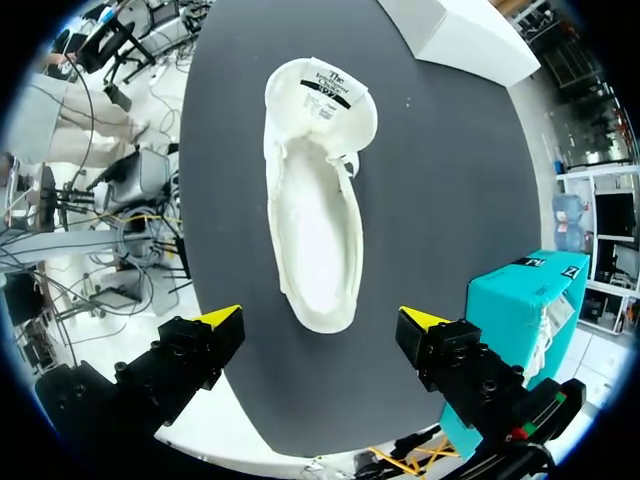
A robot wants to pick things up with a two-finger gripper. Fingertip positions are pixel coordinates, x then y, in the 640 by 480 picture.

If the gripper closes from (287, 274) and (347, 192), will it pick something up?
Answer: No

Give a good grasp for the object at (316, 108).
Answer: [[266, 230], [366, 219]]

